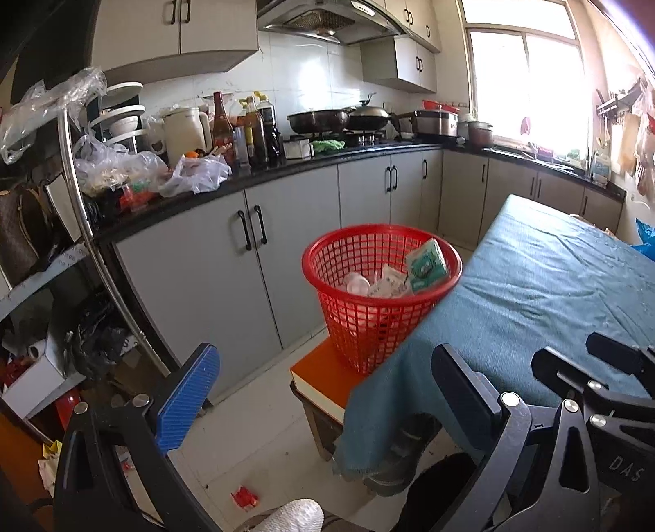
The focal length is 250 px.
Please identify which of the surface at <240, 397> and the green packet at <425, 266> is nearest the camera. the green packet at <425, 266>
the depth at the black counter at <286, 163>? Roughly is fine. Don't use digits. seventy-five centimetres
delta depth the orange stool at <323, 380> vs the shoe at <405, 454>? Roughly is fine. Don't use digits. ten centimetres
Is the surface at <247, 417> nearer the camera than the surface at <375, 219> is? yes
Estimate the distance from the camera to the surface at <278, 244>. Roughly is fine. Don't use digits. eighty-two centimetres
